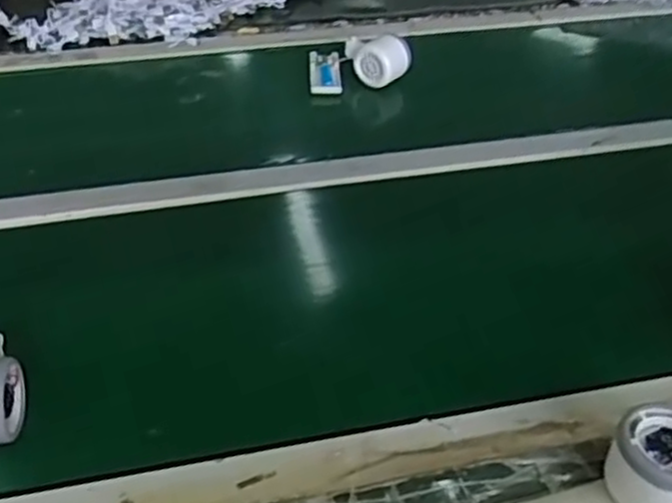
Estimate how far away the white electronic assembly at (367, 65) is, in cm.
95.5
